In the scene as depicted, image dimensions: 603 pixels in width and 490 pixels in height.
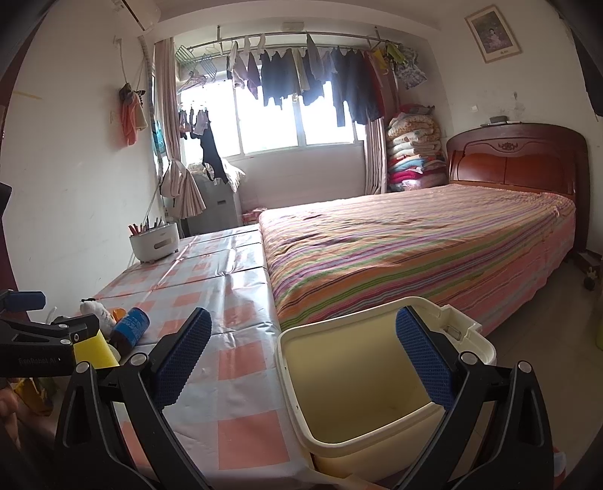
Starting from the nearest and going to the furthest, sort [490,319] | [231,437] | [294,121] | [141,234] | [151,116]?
[231,437]
[490,319]
[141,234]
[151,116]
[294,121]

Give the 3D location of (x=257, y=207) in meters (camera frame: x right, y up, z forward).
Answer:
(-0.556, 0.477, 2.765)

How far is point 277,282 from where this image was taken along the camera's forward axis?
0.489 m

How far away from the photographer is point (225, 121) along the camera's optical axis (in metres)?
2.456

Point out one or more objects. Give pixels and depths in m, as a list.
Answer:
- empty cream bin [377,377]: 0.272 m

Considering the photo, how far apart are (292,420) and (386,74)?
3.267 meters

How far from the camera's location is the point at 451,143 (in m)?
2.000

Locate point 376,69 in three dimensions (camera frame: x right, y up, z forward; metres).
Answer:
(0.891, 2.152, 2.091)

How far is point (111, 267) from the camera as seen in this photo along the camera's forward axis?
83.8 cm

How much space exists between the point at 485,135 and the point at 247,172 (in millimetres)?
2674

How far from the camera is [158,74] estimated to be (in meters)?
1.296

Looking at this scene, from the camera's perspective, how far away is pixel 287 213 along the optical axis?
1318 mm

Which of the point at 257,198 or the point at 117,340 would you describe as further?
the point at 257,198

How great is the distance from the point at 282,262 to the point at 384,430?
487 millimetres

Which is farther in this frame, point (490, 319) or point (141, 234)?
point (141, 234)

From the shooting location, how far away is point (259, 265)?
0.572 meters

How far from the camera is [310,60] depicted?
1.832m

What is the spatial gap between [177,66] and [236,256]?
242.2 cm
